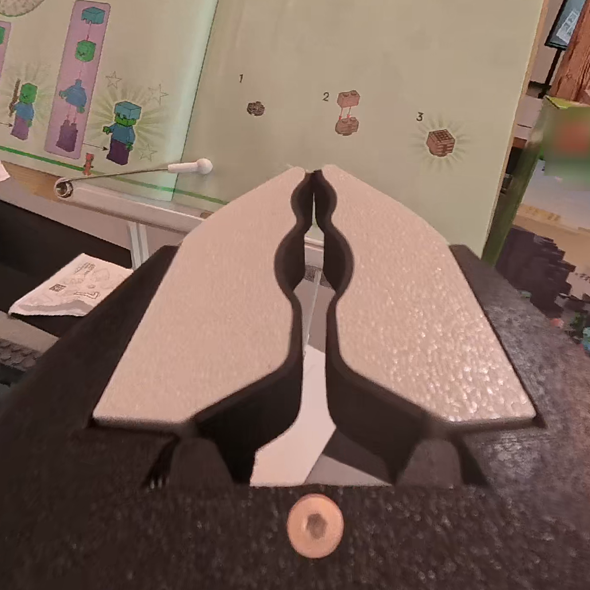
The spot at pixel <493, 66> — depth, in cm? 25 centimeters.
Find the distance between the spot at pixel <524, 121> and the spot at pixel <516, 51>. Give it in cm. 152 centimeters.
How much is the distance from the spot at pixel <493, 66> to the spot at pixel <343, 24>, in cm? 9 centimeters.
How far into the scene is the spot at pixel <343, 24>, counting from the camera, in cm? 25 centimeters.
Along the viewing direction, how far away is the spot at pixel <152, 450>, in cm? 7 centimeters.
